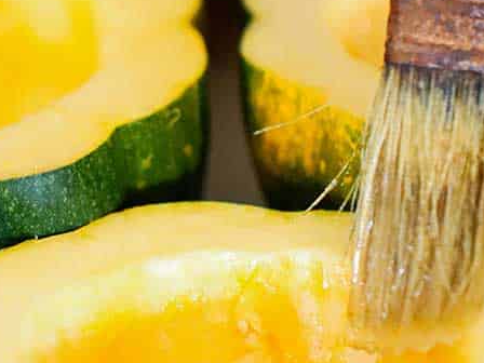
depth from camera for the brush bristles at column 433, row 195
Close to 493 millimeters.

